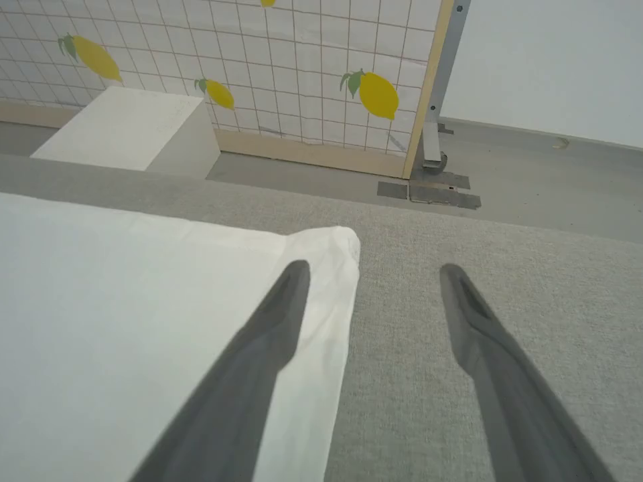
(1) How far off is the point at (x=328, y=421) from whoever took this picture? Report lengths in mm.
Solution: Roughly 156 mm.
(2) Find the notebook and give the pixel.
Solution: No notebook visible.
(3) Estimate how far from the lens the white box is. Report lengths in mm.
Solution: Roughly 676 mm.
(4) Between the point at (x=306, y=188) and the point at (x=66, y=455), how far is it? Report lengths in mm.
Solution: Roughly 677 mm.
